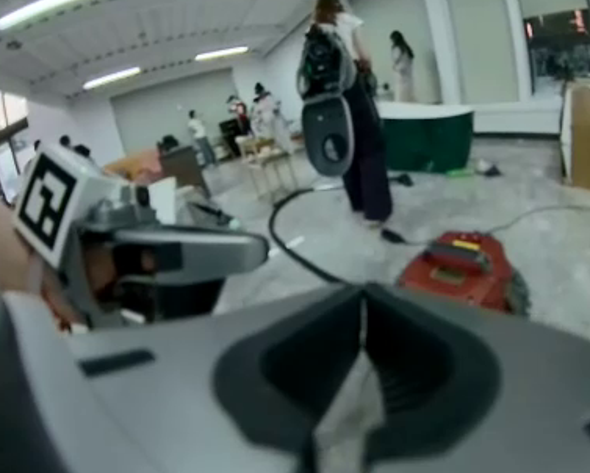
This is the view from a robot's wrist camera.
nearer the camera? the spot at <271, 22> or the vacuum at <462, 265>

vacuum at <462, 265>

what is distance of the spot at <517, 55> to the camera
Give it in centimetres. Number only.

122.7

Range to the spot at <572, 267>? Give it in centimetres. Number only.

57.5

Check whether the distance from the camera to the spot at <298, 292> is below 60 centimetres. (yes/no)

No.

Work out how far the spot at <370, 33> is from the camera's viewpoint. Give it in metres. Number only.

2.714

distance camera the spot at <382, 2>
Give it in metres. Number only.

2.190

